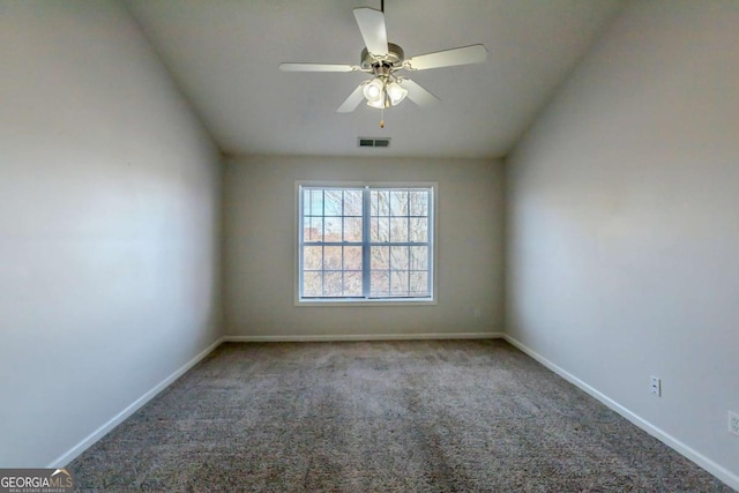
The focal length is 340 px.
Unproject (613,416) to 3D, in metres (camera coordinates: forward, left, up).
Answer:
(2.47, -1.78, -1.24)

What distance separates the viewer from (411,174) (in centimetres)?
453

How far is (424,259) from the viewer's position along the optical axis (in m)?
4.65

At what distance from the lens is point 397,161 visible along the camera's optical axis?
452 cm

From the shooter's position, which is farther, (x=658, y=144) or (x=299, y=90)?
(x=299, y=90)

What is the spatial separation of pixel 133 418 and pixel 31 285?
1.24 meters

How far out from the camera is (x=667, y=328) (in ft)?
7.07

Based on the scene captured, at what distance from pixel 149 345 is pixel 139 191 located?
123cm

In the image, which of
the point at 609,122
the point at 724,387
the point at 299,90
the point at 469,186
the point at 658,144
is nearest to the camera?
the point at 724,387

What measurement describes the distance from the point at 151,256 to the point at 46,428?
132 centimetres

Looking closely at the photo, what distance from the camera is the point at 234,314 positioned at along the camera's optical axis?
14.4 ft

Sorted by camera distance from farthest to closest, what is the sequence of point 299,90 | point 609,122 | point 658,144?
point 299,90 > point 609,122 > point 658,144

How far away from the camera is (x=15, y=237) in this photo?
1638 millimetres

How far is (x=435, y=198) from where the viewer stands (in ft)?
14.9

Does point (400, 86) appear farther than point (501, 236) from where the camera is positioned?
No

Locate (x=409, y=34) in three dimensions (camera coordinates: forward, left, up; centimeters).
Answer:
(269, -32, 168)

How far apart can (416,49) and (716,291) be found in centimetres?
260

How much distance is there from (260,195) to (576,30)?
365 centimetres

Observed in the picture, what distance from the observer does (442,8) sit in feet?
8.21

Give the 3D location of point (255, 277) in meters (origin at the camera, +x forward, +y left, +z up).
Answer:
(4.40, 1.47, -0.40)

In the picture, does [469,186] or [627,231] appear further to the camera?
[469,186]

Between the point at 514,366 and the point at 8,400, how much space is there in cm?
375

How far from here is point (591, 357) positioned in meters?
2.84
